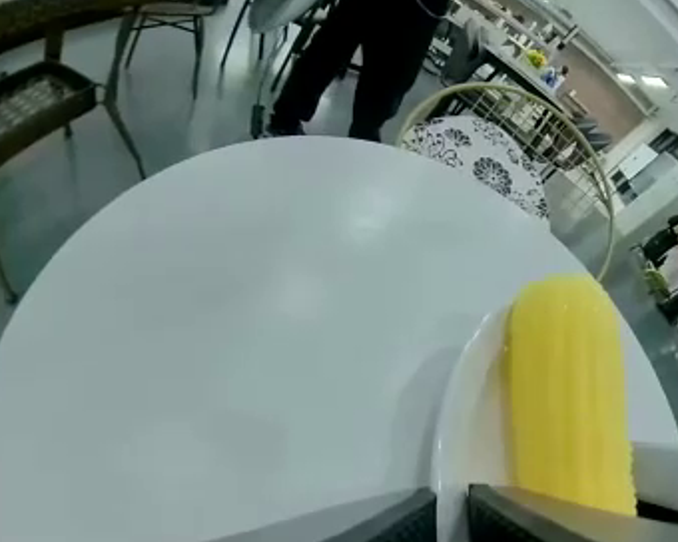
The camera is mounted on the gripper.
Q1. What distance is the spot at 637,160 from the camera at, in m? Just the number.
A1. 3.638

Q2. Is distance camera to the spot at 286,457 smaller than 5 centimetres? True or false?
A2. False

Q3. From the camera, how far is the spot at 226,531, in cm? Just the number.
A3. 7.9

